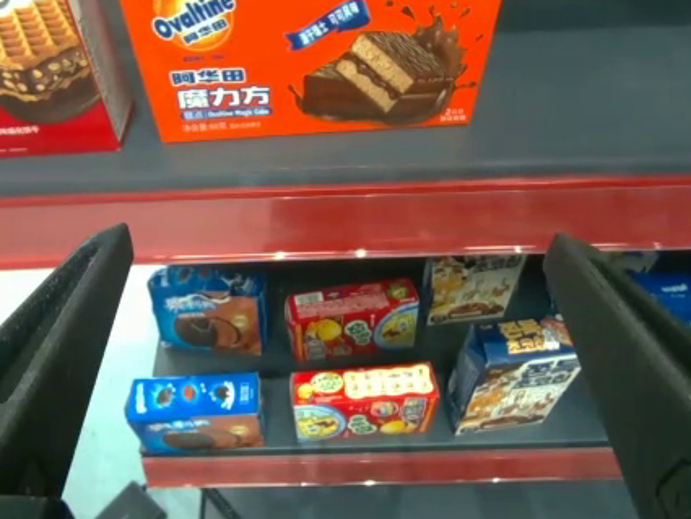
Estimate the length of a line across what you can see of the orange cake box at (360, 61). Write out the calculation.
Real size ≈ 15.8 cm
Opposite edges: (139, 61), (485, 61)
Size in pixels = 485 − 139 = 346 px
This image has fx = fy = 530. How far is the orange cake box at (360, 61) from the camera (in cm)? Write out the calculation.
Distance from the camera = focal length × real size / size in pixels = 530 × 15.8 / 346 = 24.2 cm
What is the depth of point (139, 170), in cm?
26.3
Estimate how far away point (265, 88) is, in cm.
25.0
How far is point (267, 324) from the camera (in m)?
0.615
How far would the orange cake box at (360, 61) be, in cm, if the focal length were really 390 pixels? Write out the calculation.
Distance from the camera = focal length × real size / size in pixels = 390 × 15.8 / 346 = 17.8 cm
